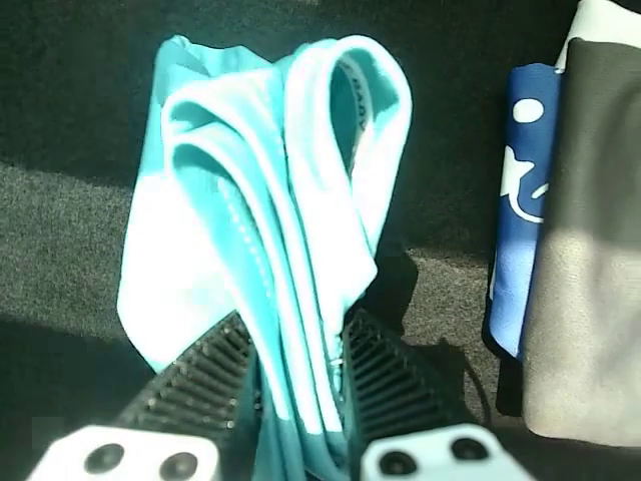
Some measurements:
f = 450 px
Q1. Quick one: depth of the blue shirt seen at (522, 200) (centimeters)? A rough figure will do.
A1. Roughly 20 cm.

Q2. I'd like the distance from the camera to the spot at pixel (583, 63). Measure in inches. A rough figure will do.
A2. Around 7 in.

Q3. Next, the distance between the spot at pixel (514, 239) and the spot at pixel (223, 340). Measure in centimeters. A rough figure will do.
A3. Somewhere around 14 cm.

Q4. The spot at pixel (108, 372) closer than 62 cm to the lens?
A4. Yes.

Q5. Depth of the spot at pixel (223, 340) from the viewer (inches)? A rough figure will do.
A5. Estimated at 4 in.

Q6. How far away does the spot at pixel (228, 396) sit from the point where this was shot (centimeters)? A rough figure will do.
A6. 9 cm or so.

